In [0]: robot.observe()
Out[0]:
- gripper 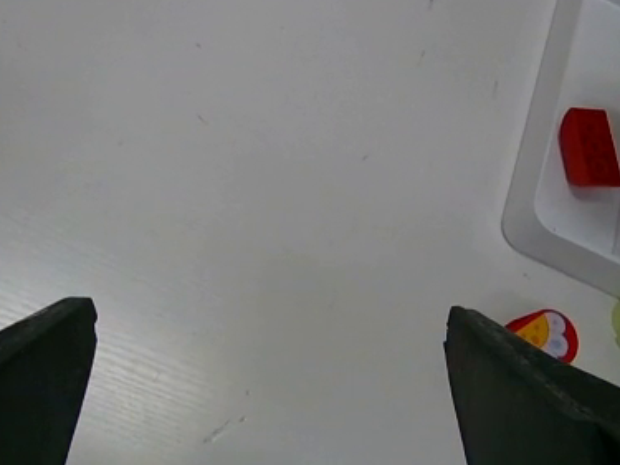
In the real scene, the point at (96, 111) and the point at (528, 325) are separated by 31.2 centimetres, point to point.
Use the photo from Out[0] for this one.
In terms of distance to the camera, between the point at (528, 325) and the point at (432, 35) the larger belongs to the point at (432, 35).
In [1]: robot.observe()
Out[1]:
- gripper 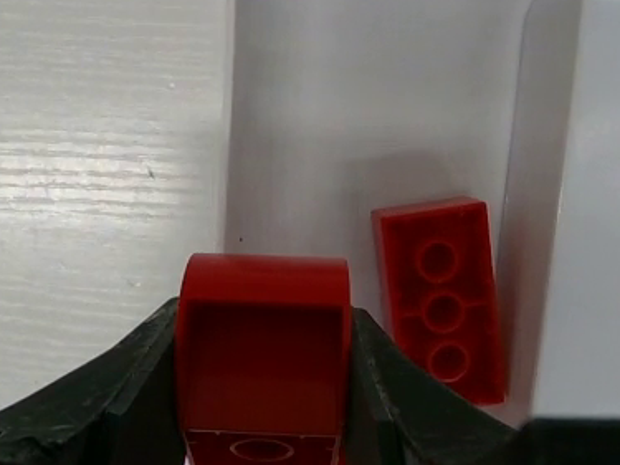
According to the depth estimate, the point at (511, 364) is 20.6 centimetres from the camera.
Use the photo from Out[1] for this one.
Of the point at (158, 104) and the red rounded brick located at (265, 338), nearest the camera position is the red rounded brick located at (265, 338).
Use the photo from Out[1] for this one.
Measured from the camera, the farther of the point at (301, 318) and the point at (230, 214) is the point at (230, 214).
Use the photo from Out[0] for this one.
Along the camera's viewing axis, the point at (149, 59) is 44.1 centimetres out.
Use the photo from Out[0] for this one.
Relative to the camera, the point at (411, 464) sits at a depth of 40.1 centimetres.
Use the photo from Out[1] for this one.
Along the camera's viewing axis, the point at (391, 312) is 20.0 centimetres out.
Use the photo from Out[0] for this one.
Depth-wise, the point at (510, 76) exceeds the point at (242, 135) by 8.0 centimetres.
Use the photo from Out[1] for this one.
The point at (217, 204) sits 21.3 centimetres from the camera.
